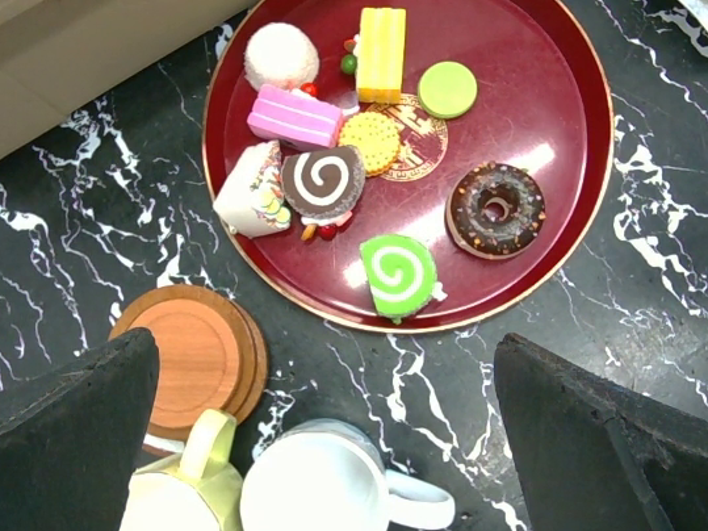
- the spot at (523,224) depth: 0.40 m.
- sensor-to-spot at (491,19) distance: 0.45 m.
- the spot at (369,498)-to-spot at (384,193) depth gap: 0.10 m.
- the spot at (540,302) or the spot at (614,404) in front: The spot at (614,404).
- the spot at (431,310) to the spot at (369,498) straight line: 0.14 m.
- the spot at (431,310) depth from viewpoint: 0.42 m.
